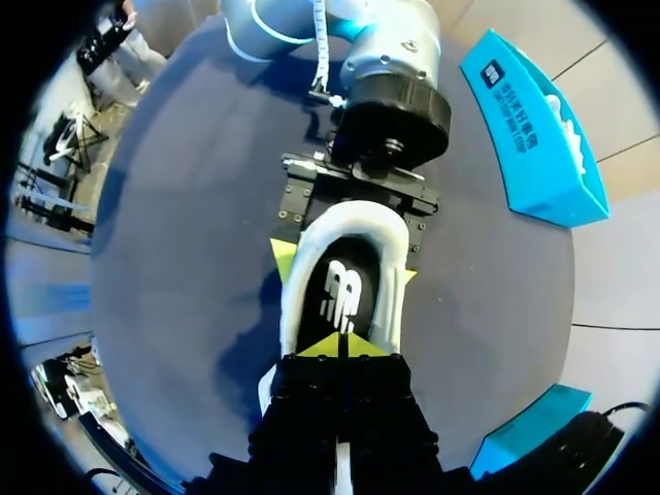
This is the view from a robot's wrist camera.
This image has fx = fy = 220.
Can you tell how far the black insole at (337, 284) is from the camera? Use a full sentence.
From where the picture was taken, the black insole at (337, 284) is about 16.9 cm away.
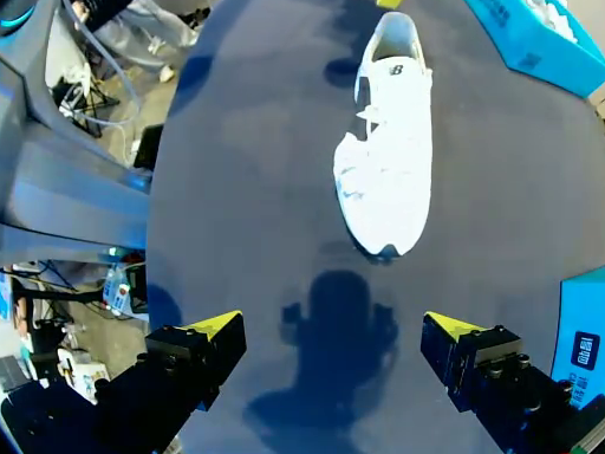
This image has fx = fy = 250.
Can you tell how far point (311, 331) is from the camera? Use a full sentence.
From where the picture was taken, point (311, 331) is about 27.8 cm away.
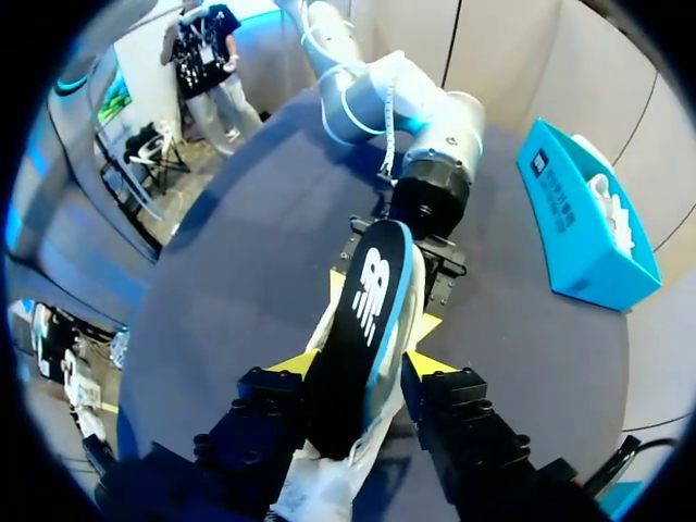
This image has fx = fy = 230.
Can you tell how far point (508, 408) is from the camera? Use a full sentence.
From where the picture was taken, point (508, 408) is about 20.0 cm away.
